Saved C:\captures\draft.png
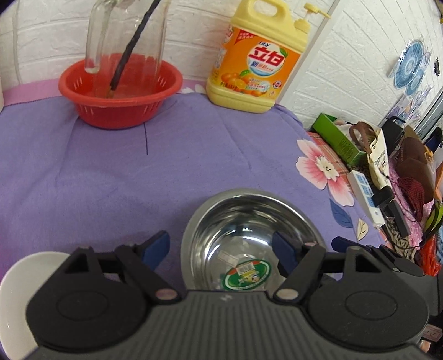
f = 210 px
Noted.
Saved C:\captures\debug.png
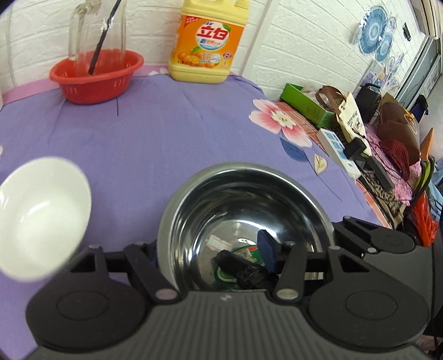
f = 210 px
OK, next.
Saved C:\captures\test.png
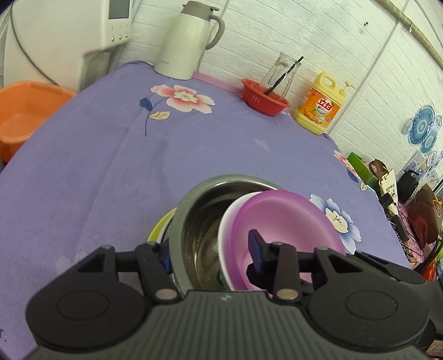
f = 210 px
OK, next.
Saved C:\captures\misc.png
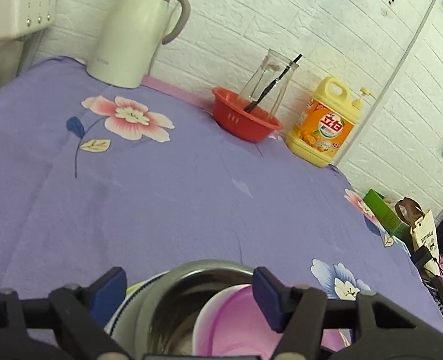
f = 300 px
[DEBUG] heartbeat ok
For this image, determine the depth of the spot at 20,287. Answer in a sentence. In this image, the depth of the spot at 20,287 is roughly 16.5 centimeters.
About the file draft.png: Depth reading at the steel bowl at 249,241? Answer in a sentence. Along the camera's viewing axis, the steel bowl at 249,241 is 21.1 centimeters out.
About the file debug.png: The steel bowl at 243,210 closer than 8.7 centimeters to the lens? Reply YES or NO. NO
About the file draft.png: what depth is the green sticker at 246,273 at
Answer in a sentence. The range from the camera to the green sticker at 246,273 is 19.0 centimeters.
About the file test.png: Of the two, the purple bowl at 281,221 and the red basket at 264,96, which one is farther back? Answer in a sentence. For the purple bowl at 281,221 versus the red basket at 264,96, the deeper object is the red basket.
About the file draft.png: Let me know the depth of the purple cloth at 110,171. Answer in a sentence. The range from the camera to the purple cloth at 110,171 is 20.3 centimeters.
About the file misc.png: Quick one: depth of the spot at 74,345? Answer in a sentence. The spot at 74,345 has a depth from the camera of 6.2 centimeters.
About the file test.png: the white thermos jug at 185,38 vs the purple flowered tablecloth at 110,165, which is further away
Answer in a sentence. Of the white thermos jug at 185,38 and the purple flowered tablecloth at 110,165, the one farther from the camera is the white thermos jug.
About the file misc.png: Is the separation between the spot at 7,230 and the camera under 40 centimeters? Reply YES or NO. YES
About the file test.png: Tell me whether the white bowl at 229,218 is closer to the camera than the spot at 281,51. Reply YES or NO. YES
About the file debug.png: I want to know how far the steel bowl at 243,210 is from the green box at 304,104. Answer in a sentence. The steel bowl at 243,210 and the green box at 304,104 are 64.3 centimeters apart.
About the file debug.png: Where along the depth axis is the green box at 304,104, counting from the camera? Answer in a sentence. The z-distance from the camera to the green box at 304,104 is 67.8 centimeters.
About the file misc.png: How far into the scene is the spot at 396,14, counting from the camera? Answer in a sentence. Looking through the camera, the spot at 396,14 is about 71.4 centimeters away.
